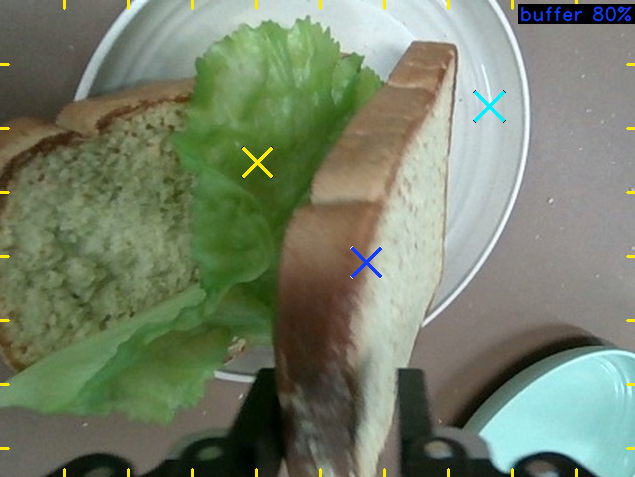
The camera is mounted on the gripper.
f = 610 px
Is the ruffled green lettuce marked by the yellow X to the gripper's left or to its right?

Left.

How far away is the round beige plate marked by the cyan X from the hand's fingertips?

17.1 cm.

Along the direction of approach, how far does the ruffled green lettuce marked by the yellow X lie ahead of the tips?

2.3 cm.

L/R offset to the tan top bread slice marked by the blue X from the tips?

Right: 0.8 cm.

